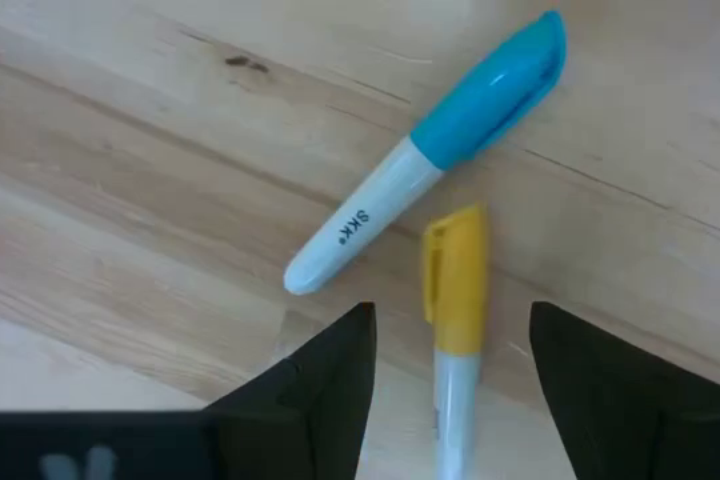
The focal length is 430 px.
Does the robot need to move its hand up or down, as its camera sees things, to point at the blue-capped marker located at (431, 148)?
up

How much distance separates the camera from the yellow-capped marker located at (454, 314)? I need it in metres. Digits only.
0.112

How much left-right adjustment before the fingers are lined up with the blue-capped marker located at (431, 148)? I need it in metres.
left: 0.006

